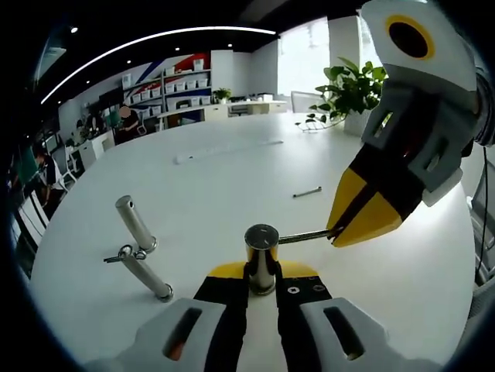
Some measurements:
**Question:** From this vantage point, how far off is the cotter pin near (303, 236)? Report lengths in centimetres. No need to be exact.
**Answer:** 10

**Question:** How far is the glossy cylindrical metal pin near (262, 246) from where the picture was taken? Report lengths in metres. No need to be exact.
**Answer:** 0.09

